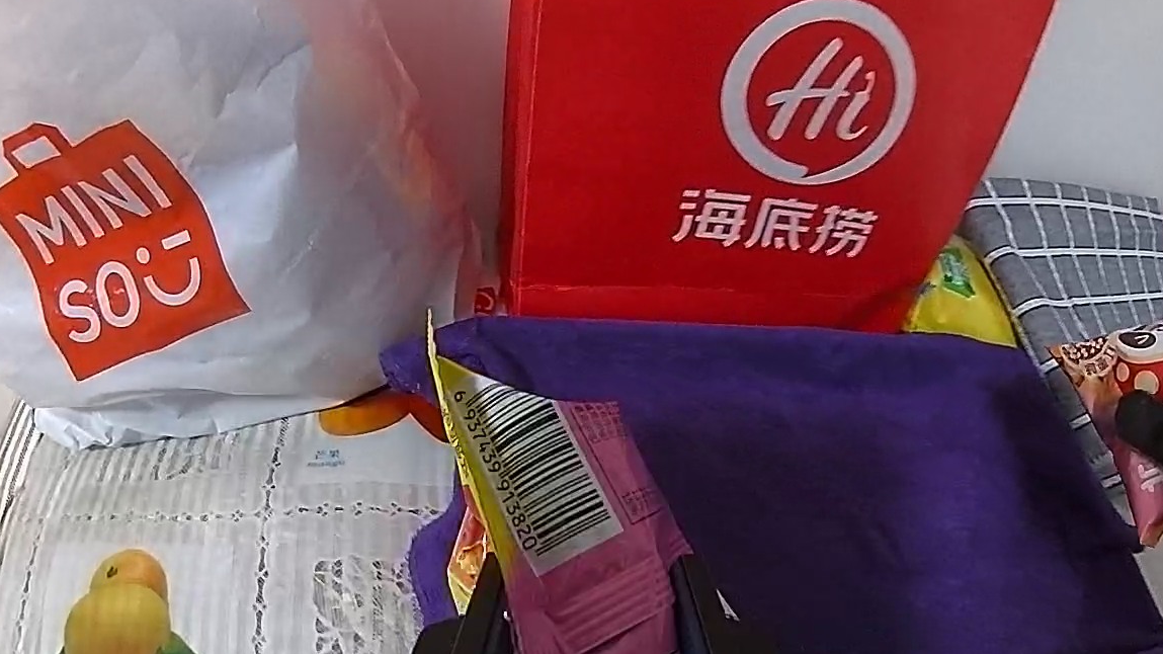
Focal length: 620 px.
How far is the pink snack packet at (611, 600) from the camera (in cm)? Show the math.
Actual span ≈ 2.6 cm
Endpoints: (514, 628), (670, 584)
Span in pixels = sqrt((670 - 514)^2 + (628 - 584)^2) = 162 px
Distance = focal length * actual span / span in pixels = 620 * 2.6 / 162 = 10.0 cm
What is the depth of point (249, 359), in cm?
21.2
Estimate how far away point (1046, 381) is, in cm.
30.4
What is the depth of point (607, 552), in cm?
9.9
